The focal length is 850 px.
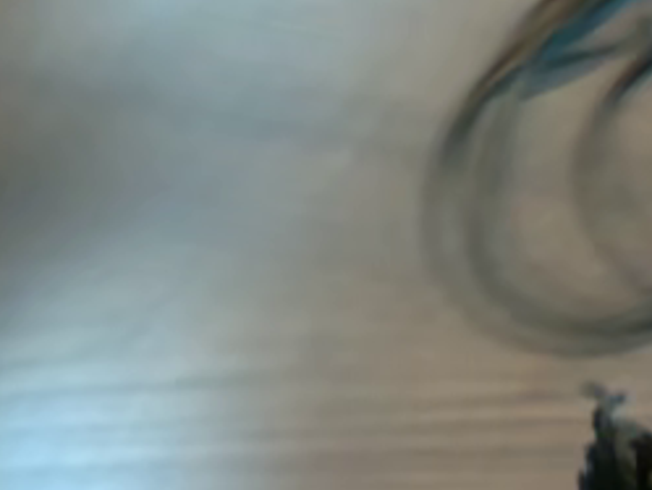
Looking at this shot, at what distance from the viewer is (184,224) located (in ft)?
1.01

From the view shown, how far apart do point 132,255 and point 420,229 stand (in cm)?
11.2

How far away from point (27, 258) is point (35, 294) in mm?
14

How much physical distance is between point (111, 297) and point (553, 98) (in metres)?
0.18

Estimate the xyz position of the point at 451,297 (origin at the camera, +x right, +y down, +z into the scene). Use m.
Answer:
(0.048, 0.020, 0.355)

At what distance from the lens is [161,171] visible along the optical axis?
0.30 m

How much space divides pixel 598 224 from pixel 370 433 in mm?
125

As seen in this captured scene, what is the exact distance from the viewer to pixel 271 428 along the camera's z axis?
0.35 m

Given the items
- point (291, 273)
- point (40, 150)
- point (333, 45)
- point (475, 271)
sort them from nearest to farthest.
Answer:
point (40, 150), point (333, 45), point (291, 273), point (475, 271)

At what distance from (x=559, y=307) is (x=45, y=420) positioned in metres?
0.21

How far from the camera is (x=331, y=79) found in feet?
1.01

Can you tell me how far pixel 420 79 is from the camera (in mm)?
321

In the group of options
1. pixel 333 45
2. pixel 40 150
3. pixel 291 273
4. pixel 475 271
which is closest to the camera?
pixel 40 150

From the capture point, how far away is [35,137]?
281 millimetres

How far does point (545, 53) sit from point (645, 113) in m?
0.05

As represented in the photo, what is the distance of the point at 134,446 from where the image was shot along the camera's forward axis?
1.086 ft

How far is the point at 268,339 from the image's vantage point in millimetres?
335

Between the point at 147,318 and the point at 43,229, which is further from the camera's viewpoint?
the point at 147,318

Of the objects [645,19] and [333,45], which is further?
[645,19]

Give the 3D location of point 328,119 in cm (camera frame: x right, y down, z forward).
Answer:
(0.0, -4.6, 31.4)

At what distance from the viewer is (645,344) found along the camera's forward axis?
39.3 cm

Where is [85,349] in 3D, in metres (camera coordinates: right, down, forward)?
(-0.090, 0.039, 0.312)

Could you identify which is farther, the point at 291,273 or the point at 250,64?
the point at 291,273
